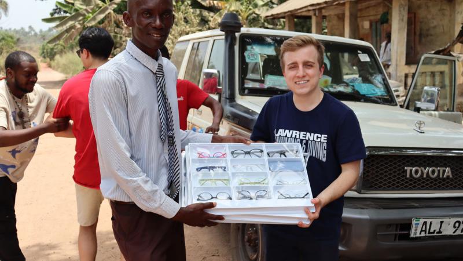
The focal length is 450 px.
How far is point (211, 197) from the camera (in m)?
1.914
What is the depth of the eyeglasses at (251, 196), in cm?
195.0
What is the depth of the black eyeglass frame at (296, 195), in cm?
196.4
